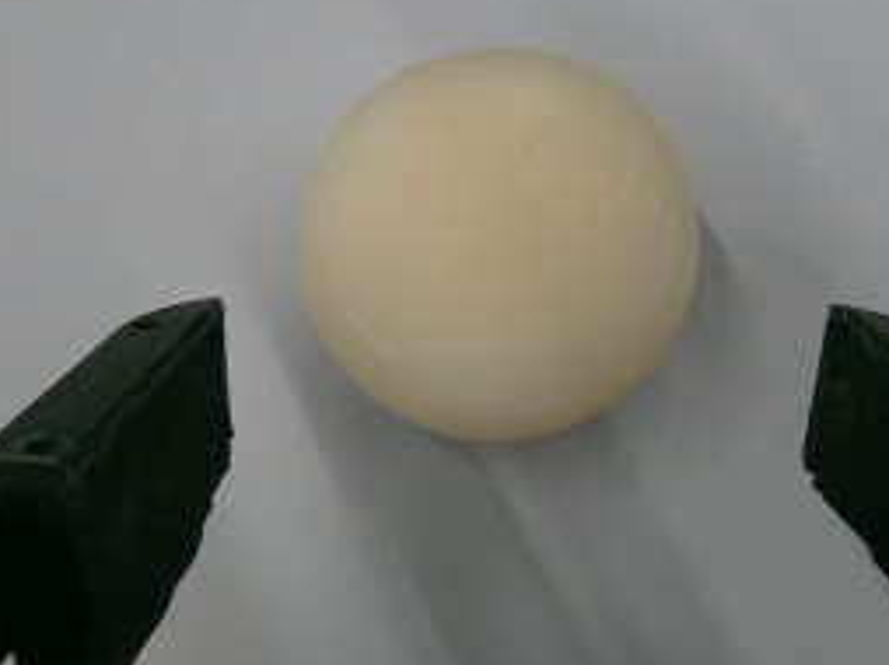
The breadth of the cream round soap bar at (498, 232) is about 6.5 cm.
